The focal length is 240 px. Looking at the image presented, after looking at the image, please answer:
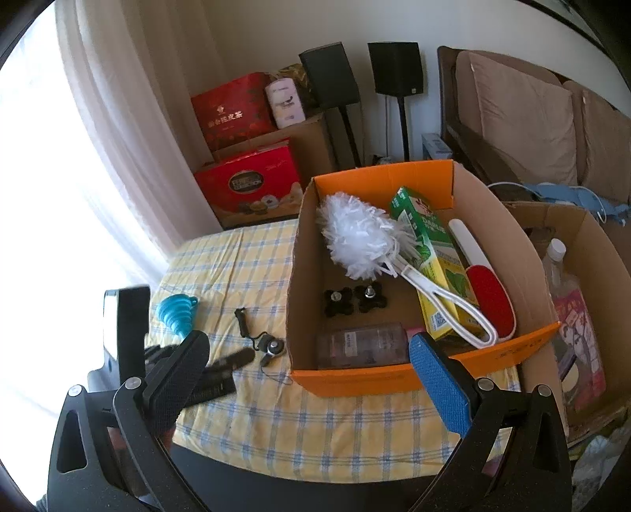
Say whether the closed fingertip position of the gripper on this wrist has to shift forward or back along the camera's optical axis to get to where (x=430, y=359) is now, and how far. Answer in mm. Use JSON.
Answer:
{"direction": "back", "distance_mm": 46}

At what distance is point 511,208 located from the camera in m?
0.263

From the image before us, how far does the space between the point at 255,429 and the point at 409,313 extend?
219 mm

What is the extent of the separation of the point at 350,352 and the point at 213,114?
734mm

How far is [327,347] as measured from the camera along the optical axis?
232mm

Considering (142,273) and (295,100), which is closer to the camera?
(142,273)

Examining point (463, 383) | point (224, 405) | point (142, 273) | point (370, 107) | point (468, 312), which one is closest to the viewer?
point (463, 383)

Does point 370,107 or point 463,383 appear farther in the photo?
point 370,107

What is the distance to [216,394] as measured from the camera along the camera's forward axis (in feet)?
0.555

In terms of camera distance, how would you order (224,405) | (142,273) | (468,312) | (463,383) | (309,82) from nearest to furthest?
(463,383) → (468,312) → (224,405) → (142,273) → (309,82)

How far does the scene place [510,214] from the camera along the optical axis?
8.08 inches

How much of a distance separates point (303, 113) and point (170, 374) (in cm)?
77.5

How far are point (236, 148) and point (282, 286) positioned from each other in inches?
21.53

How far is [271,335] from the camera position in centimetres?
29.6

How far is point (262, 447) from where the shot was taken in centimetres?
19.6

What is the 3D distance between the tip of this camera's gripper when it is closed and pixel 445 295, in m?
0.137

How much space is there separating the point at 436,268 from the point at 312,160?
61.5 cm

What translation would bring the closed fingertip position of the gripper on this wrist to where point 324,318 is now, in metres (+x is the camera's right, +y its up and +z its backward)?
(0.018, -0.032, -0.159)

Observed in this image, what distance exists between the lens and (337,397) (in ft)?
0.726

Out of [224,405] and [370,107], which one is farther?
[370,107]

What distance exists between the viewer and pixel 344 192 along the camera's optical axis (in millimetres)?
362

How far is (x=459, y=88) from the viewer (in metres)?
0.629

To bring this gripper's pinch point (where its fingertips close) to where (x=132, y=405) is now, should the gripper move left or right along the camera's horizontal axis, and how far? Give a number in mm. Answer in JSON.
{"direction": "left", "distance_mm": 55}

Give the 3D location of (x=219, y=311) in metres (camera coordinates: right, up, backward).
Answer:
(-0.135, -0.075, -0.346)

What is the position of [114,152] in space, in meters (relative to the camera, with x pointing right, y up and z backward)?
(-0.386, 0.218, -0.330)

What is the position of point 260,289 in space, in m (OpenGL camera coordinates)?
(-0.071, -0.041, -0.356)

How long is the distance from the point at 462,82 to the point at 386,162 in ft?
1.665
